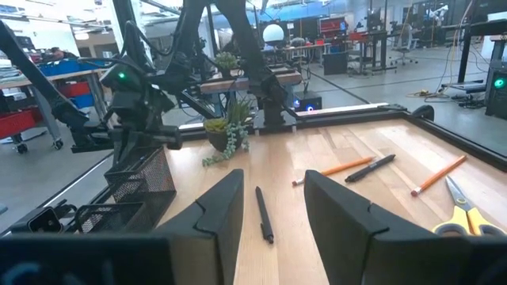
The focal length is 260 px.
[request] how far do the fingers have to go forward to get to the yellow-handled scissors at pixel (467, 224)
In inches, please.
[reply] The yellow-handled scissors at pixel (467, 224) is 6.4 in ahead.
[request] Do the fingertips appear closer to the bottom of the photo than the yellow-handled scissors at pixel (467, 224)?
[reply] No.
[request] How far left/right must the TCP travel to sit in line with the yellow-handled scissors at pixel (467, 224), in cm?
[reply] Close to 25.1 cm to the right.
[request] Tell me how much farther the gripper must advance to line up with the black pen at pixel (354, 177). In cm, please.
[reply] About 30.5 cm, forward only.
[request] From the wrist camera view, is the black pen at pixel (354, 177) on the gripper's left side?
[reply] no
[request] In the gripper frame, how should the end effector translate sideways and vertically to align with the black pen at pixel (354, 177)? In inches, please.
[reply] The sideways and vertical offset from the gripper's axis to the black pen at pixel (354, 177) is 6.5 in to the right and 6.3 in down.
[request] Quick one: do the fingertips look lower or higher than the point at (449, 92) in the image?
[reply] The fingertips are lower in the image.
